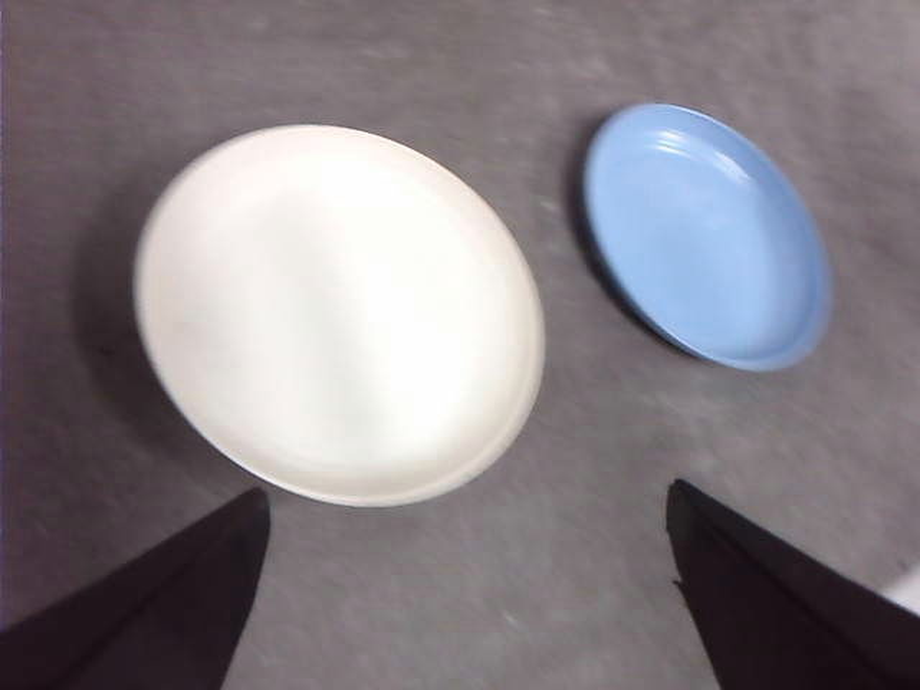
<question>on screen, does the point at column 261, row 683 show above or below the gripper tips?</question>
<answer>below</answer>
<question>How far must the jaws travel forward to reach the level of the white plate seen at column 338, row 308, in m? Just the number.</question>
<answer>0.226</answer>
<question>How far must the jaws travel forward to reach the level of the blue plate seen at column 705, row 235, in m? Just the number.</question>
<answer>0.377</answer>
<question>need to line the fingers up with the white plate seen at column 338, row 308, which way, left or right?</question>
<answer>left</answer>
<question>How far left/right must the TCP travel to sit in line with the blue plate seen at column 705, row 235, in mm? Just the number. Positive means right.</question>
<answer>172</answer>
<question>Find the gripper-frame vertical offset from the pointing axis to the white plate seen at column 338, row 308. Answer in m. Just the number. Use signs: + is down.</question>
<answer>0.031</answer>
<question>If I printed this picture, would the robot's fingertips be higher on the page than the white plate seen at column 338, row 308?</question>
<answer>no</answer>
